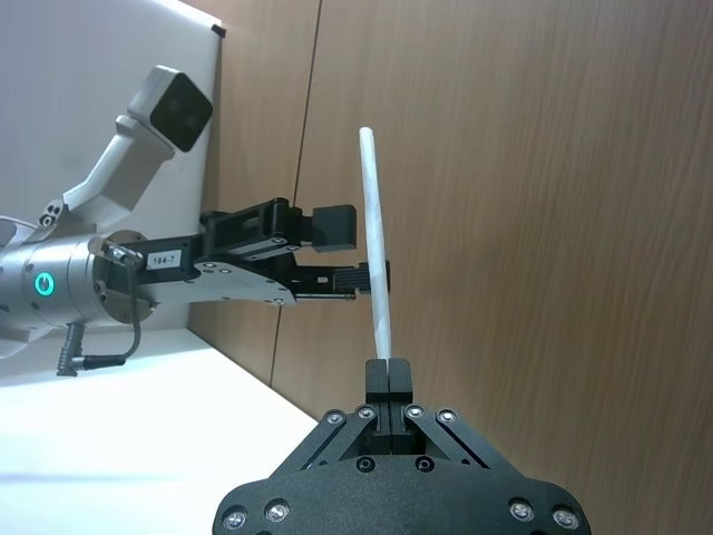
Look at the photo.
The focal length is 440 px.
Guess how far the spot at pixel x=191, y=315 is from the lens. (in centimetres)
Approximately 102.4 centimetres.
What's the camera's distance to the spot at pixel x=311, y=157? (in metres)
Its depth is about 0.690 metres.
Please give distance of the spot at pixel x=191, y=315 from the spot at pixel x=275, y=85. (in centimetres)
~56.3 centimetres
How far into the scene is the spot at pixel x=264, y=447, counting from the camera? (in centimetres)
57.9 centimetres.
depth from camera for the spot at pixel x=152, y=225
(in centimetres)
The spot at pixel x=152, y=225 sits about 92.9 centimetres away.
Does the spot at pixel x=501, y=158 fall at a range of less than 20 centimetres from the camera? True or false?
False.
